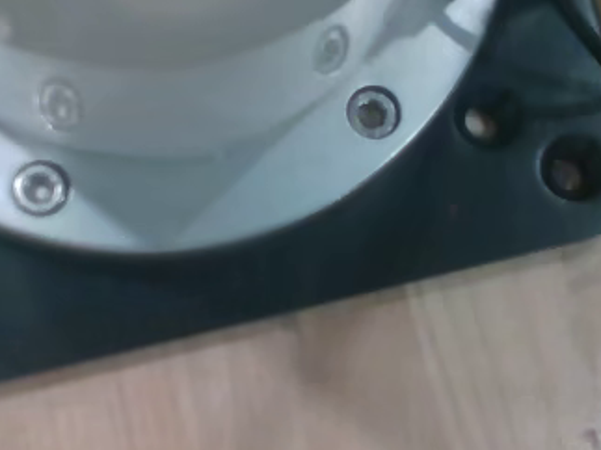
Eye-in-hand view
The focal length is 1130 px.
distance the spot at (x=466, y=437) to the dark plate at (x=136, y=291): 6 centimetres
range to the dark plate at (x=136, y=291): 19 centimetres
3D distance between the spot at (x=229, y=222) and the spot at (x=17, y=69): 4 centimetres
the spot at (x=101, y=357) z distance from camera: 18 centimetres
est. distance the spot at (x=540, y=423) to the spot at (x=356, y=79): 7 centimetres
camera depth of the spot at (x=17, y=69): 16 centimetres
